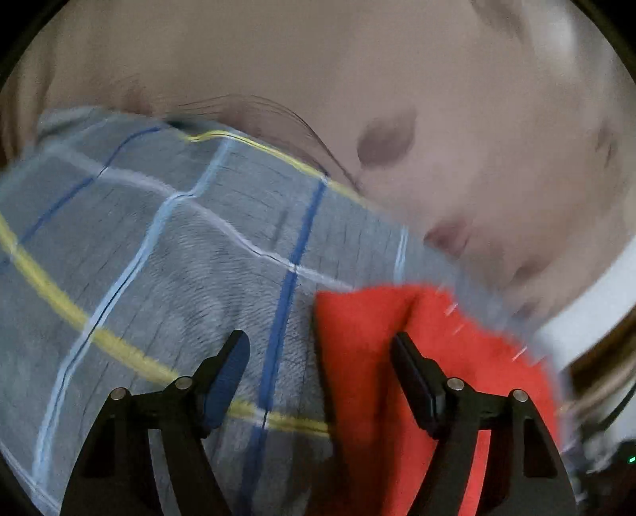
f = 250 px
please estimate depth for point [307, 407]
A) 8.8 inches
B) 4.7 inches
B
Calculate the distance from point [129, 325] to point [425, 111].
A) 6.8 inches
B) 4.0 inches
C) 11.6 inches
C
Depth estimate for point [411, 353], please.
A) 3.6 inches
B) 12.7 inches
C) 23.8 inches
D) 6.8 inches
A
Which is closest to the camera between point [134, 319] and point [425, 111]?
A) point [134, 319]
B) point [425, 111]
A
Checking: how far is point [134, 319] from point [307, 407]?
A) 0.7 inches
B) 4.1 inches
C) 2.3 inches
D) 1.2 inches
B
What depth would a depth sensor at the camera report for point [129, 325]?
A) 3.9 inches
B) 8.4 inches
A
